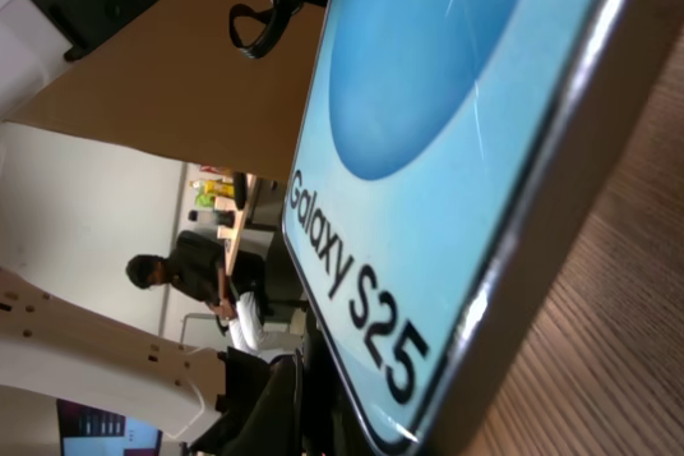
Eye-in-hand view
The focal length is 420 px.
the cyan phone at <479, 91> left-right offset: right: 0.6in
